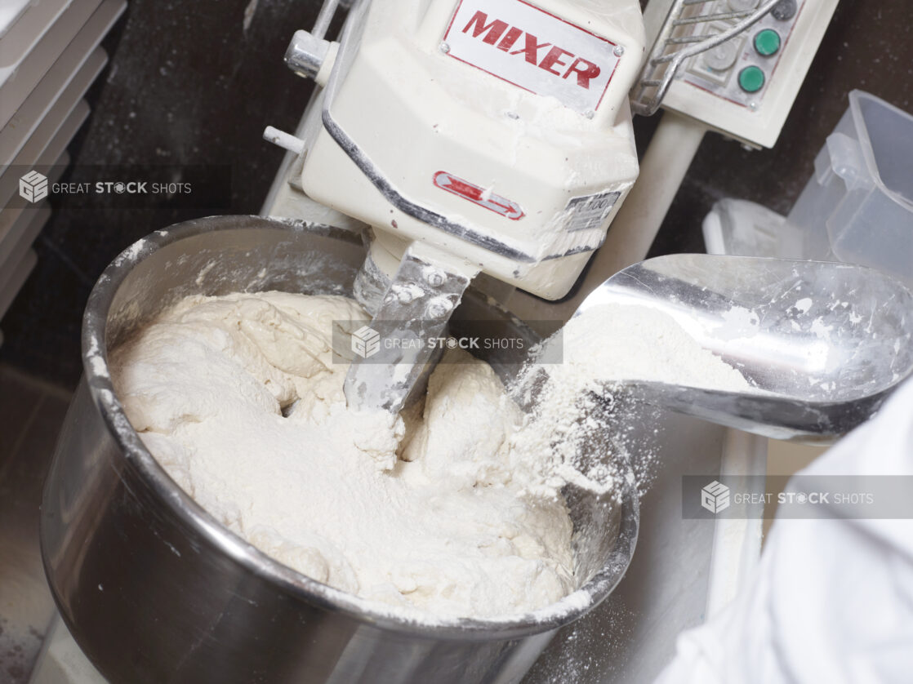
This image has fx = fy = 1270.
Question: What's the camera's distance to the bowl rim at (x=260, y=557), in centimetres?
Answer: About 90.9 cm.

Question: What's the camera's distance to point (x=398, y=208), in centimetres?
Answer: About 97.4 cm.

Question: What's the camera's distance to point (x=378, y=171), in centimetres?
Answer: About 97.0 cm.

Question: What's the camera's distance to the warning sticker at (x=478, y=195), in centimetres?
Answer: About 96.1 cm.

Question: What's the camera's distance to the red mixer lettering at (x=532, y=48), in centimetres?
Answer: About 96.5 cm.

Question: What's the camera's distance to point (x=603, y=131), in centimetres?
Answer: About 100.3 cm.

